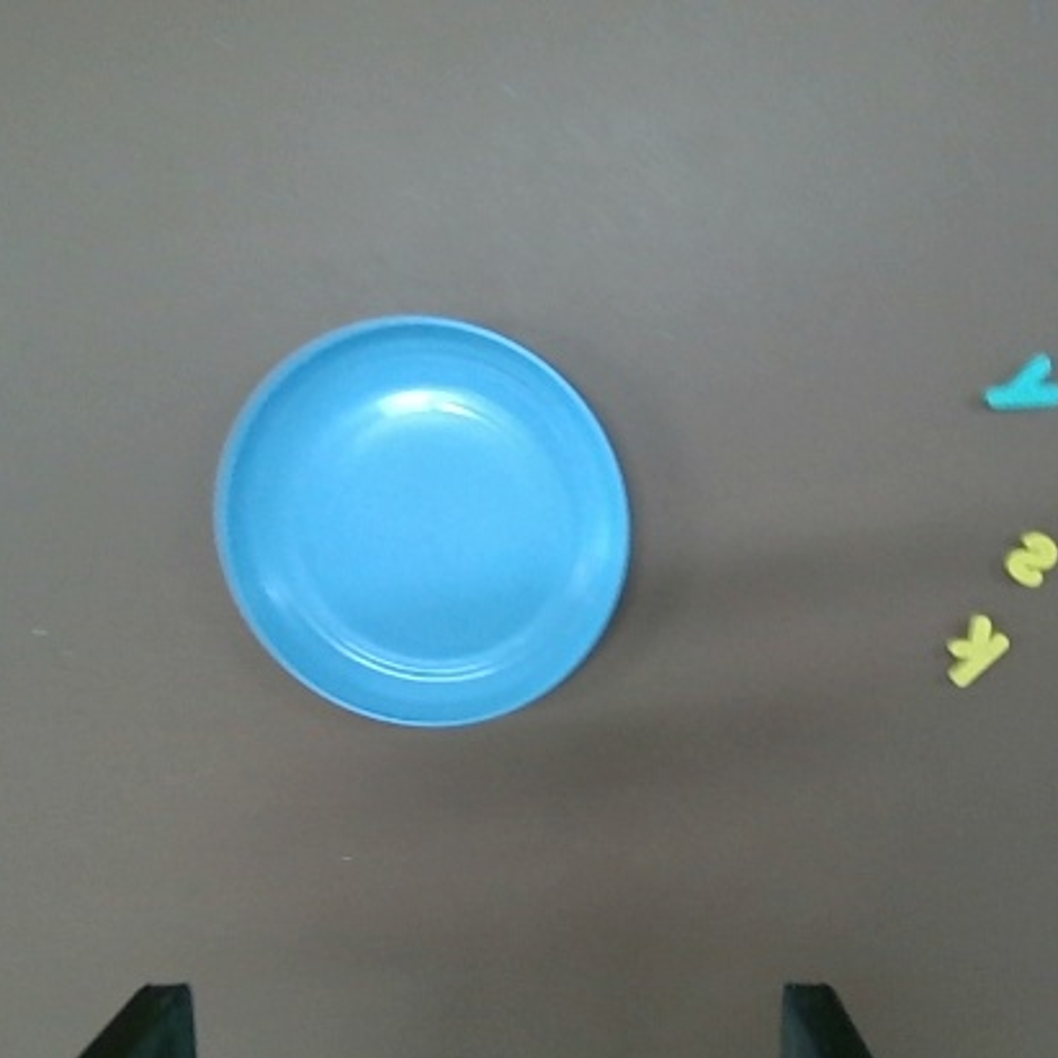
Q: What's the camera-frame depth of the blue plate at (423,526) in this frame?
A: Around 49.4 centimeters.
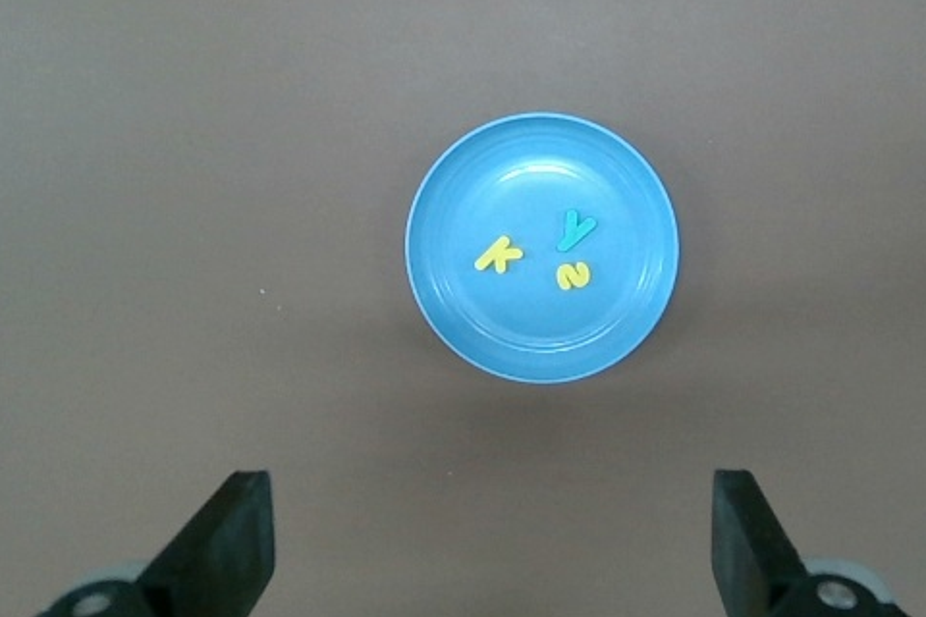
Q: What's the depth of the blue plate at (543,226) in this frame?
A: Around 55.7 centimeters.
